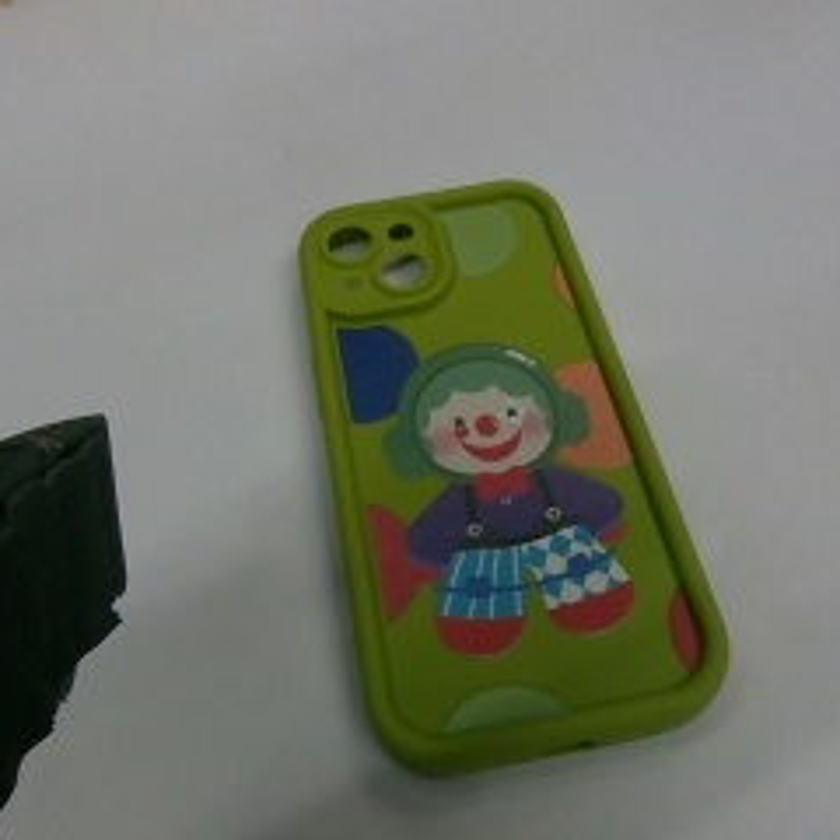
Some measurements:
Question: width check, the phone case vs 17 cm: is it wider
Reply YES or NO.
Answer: NO

